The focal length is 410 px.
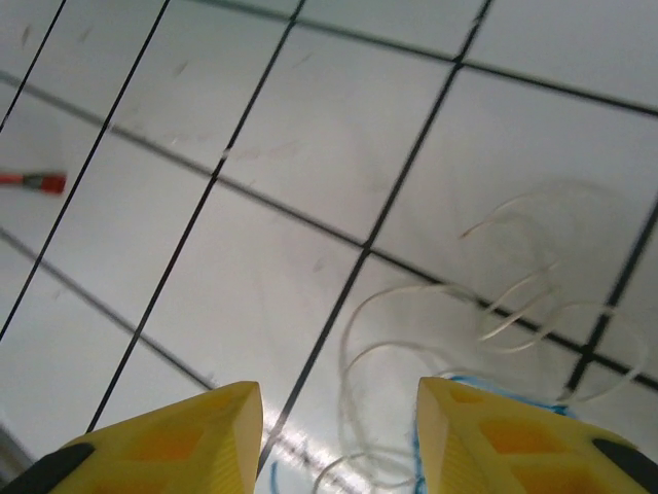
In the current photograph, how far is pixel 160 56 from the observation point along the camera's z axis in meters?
0.261

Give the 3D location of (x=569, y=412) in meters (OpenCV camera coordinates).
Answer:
(0.093, 0.062, 0.156)

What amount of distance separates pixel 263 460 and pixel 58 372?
147 mm

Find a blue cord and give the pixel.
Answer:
(416, 458)

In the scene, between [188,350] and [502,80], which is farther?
[188,350]

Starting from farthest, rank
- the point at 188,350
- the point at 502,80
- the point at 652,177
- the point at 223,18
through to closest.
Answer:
the point at 223,18 → the point at 188,350 → the point at 502,80 → the point at 652,177

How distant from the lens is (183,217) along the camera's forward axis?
0.233 m

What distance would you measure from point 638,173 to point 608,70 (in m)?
0.047

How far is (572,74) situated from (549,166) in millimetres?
43

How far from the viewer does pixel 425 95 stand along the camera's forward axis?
0.647 feet

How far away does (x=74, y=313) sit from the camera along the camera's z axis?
0.817ft

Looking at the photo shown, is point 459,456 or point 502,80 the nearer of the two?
point 459,456

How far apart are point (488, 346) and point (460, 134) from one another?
0.096m

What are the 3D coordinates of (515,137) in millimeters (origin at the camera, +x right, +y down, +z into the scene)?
(83, -51, 180)

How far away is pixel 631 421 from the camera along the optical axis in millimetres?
149

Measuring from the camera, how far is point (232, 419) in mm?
72

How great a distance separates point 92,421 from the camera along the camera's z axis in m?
0.231

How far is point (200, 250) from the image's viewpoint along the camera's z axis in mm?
225
